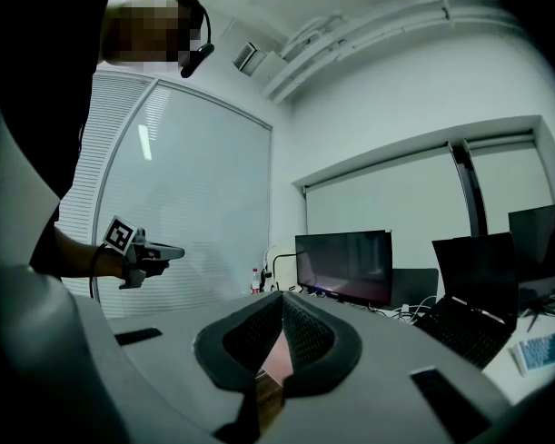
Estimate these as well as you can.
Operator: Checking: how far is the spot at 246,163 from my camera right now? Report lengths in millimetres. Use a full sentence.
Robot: The spot at 246,163 is at a depth of 1084 millimeters.
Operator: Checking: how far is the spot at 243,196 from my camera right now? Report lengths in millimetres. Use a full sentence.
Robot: The spot at 243,196 is at a depth of 1035 millimeters.
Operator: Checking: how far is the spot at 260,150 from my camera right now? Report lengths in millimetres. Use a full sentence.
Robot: The spot at 260,150 is at a depth of 1191 millimeters.
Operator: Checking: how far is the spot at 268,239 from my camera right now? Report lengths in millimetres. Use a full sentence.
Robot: The spot at 268,239 is at a depth of 1128 millimeters.
